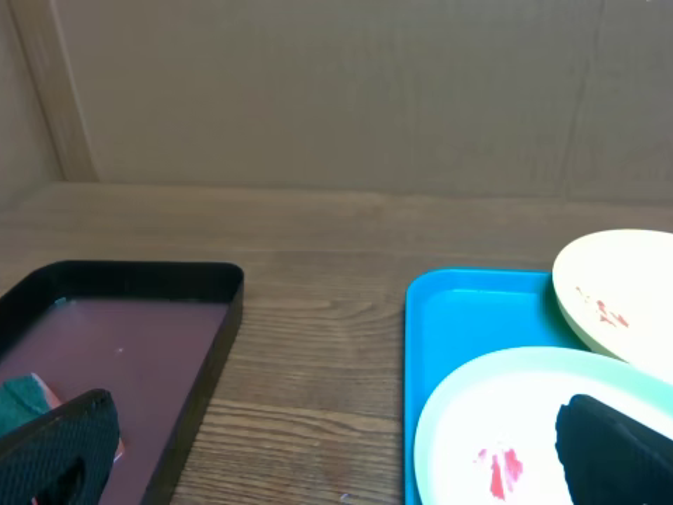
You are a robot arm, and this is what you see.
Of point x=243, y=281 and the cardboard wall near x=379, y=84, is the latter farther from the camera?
Yes.
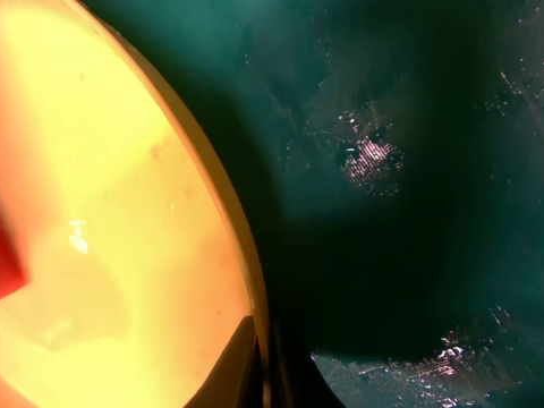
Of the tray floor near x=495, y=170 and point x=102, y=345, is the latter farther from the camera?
Yes.
